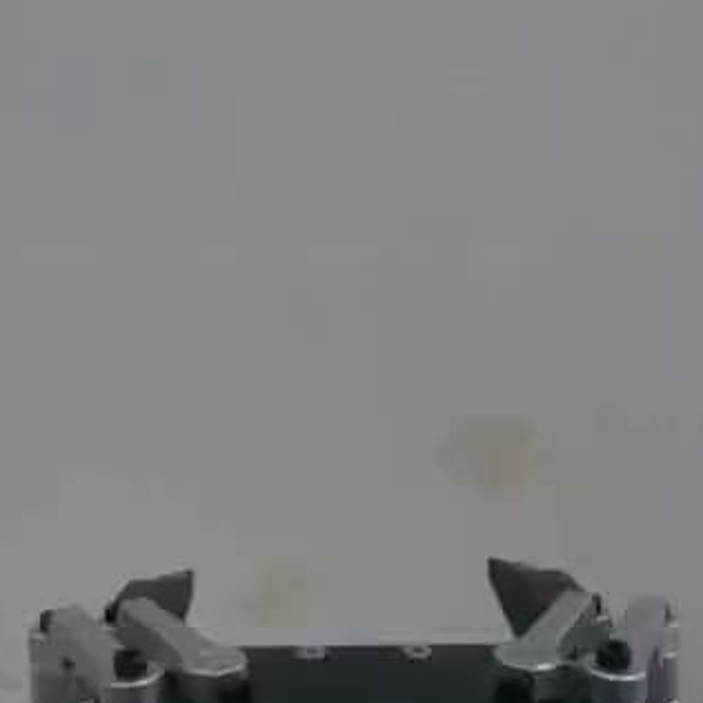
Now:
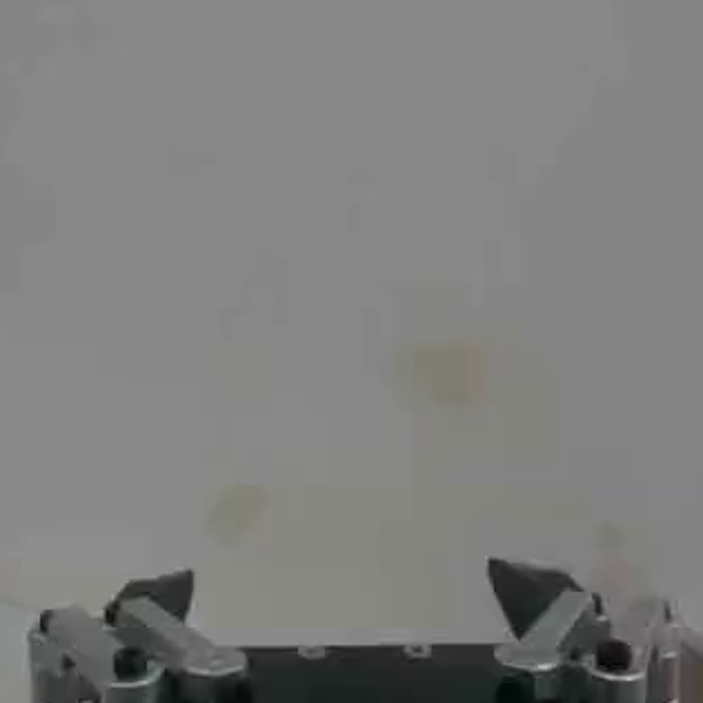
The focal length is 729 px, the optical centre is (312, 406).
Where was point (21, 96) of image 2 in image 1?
[54, 182]
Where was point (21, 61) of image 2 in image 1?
[54, 147]
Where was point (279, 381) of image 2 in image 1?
[313, 462]
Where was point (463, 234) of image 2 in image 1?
[502, 309]
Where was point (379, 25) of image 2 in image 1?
[411, 101]
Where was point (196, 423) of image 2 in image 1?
[229, 506]
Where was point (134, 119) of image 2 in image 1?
[166, 201]
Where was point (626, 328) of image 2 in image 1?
[675, 402]
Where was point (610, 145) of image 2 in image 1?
[652, 215]
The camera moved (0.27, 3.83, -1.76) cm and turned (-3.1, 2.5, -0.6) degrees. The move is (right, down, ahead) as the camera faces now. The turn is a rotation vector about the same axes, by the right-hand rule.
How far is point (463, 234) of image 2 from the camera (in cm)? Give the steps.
Same point in image 1: (502, 309)
Lens distortion: small
Without the rotation = (502, 309) rotated by (3.1, -2.5, 0.6) degrees = (471, 272)
Parallax in y = 272 - 234 = 38 px
Pixels from centre = 272 - 406 = -134 px
Depth = (focal length * move down - pixels from centre * move ahead) / parallax = (729 * 3.83 - (-134) * (-1.76)) / 38 = (2792.07 - 235.84) / 38 = 2556.23 / 38 = 67.3 cm
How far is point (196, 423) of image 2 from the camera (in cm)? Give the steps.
Same point in image 1: (229, 506)
Lens distortion: small
Without the rotation = (229, 506) rotated by (3.1, -2.5, 0.6) degrees = (196, 466)
Parallax in y = 466 - 423 = 43 px
Pixels from centre = 466 - 406 = 60 px
Depth = (focal length * move down - pixels from centre * move ahead) / parallax = (729 * 3.83 - 60 * (-1.76)) / 43 = (2792.07 - (-105.6)) / 43 = 2897.67 / 43 = 67.4 cm
